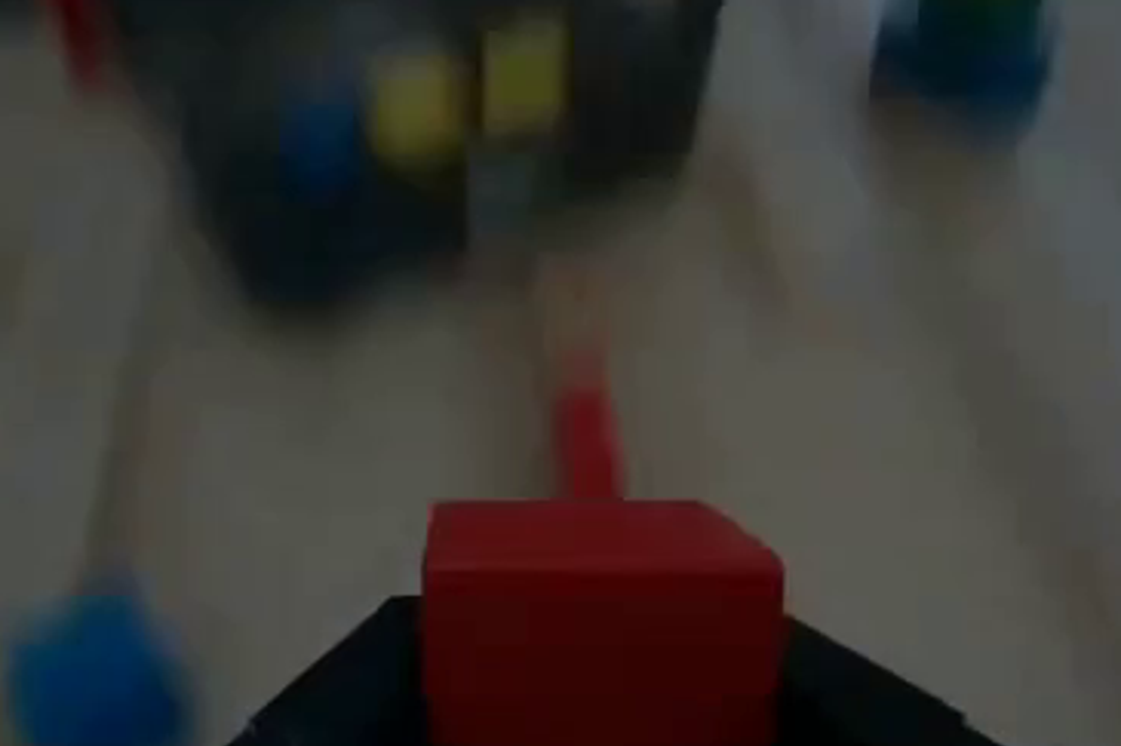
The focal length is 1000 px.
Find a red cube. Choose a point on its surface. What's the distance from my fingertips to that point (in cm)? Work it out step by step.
Where the fingertips would meet: pixel (581, 633), depth ~ 10.9 cm
Red cube: pixel (600, 689), depth ~ 8.0 cm
Ahead = object depth - fingertip depth = 8.0 - 10.9 = -2.9 cm
Right of the fingertips ~ -0.1 cm
Down from the fingertips ~ 0.0 cm
Straight-line distance = sqrt(ahead**2 + right**2 + down**2) = sqrt((-2.9)**2 + (-0.1)**2 + 0.0**2) = 2.9 cm
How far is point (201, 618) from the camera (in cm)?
26.2
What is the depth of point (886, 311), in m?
0.320
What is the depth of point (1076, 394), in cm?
29.0
